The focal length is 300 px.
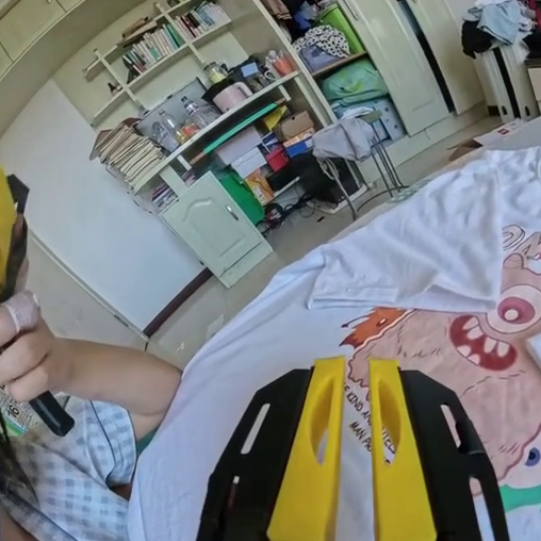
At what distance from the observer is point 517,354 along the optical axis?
163mm

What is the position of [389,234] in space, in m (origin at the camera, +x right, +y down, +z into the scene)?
(0.155, -0.054, 0.388)

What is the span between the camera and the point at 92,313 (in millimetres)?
2612

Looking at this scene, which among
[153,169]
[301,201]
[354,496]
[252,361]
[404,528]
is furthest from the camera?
[301,201]

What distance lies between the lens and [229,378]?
38.4cm

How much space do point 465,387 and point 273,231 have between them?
2.78 m

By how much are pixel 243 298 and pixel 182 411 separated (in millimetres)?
1790

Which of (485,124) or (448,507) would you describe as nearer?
(448,507)

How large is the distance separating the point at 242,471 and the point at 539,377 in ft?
0.67

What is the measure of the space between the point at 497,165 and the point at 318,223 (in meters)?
2.00

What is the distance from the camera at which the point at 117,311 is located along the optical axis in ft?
9.79

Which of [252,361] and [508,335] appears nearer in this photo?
[508,335]

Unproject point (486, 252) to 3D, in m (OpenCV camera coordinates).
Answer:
(0.215, -0.032, 0.259)

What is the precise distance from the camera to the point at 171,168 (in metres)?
2.18

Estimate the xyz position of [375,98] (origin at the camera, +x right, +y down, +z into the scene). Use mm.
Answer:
(737, -1459, 2247)

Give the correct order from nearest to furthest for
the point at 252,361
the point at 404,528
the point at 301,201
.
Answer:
1. the point at 404,528
2. the point at 252,361
3. the point at 301,201

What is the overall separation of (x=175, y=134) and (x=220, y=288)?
1.29m

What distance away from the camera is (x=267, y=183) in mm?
2645

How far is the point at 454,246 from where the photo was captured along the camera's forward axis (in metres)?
0.30

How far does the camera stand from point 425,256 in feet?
1.03

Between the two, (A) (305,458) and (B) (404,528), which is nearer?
(B) (404,528)

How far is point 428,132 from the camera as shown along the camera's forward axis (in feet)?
7.64

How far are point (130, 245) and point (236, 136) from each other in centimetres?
133.6
